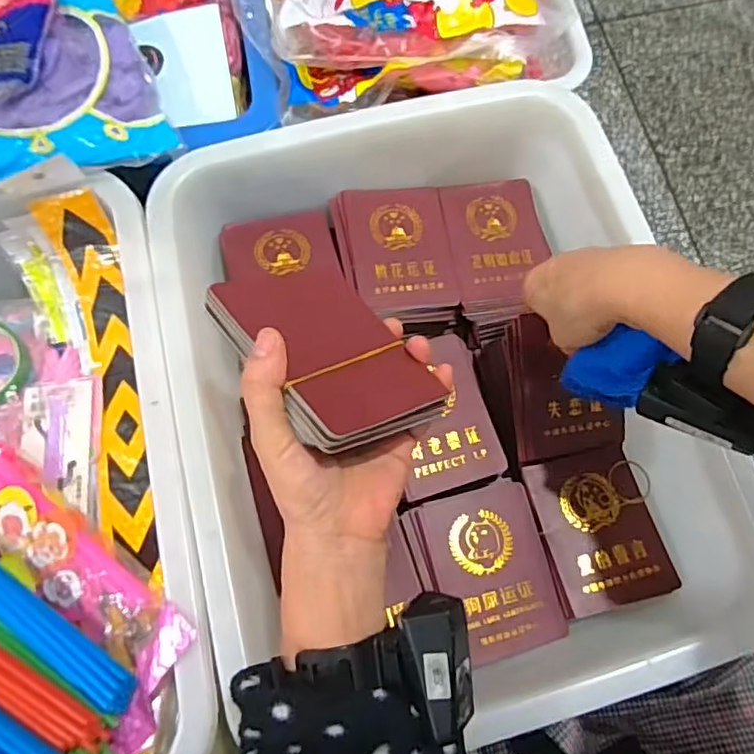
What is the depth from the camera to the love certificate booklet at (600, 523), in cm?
48.4
